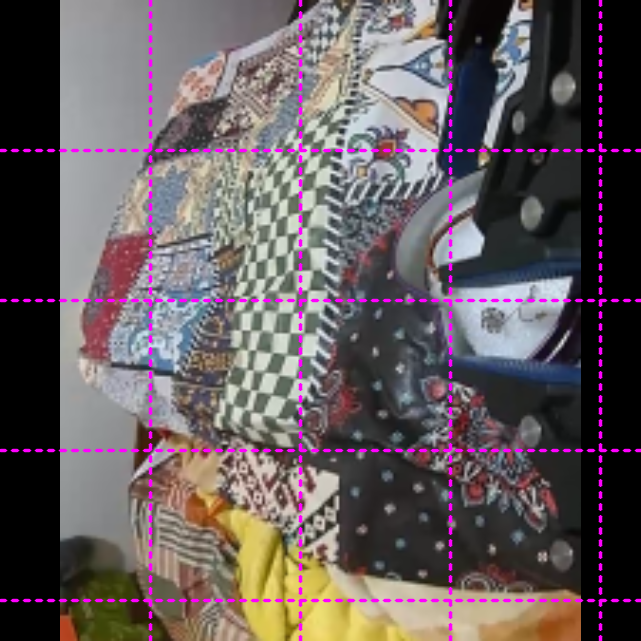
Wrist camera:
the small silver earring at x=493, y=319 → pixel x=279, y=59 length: 65.2 centimetres
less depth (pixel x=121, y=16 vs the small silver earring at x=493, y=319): The small silver earring at x=493, y=319
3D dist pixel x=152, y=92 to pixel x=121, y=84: 13.8 centimetres
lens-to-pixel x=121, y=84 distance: 126.8 centimetres
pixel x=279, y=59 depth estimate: 60.8 centimetres
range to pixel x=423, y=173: 23.9 centimetres
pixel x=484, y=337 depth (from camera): 16.2 centimetres
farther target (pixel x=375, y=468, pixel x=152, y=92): Pixel x=152, y=92
